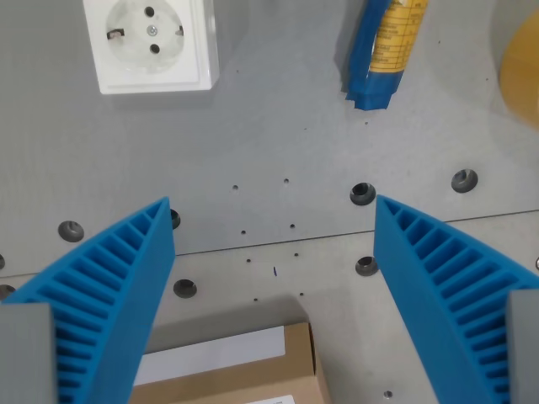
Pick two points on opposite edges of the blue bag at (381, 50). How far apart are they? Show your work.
Physical size ≈ 3.3 cm
Opposite edges: (353, 41), (407, 59)
Size in pixels = sqrt((407 - 353)^2 + (59 - 41)^2) = 57 px
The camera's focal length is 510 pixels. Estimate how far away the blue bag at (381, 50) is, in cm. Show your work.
Depth = focal length * physical size / size in pixels = 510 * 3.3 / 57 = 29.5 cm
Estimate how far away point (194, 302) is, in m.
0.400
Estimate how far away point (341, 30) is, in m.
0.313
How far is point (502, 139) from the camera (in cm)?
34.5
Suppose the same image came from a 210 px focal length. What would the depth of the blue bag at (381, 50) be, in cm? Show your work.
Depth = focal length * physical size / size in pixels = 210 * 3.3 / 57 = 12.2 cm
